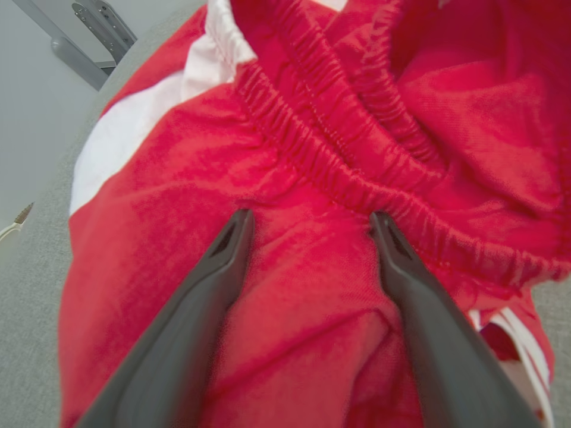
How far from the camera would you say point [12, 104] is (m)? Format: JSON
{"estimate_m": 0.506}
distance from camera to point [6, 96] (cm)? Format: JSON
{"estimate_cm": 49.4}
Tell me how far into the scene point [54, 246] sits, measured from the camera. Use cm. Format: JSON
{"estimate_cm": 18.0}
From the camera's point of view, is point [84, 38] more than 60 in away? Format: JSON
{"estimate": false}
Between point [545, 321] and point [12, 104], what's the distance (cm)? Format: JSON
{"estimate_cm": 74.0}
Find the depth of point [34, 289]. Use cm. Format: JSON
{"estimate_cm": 17.2}
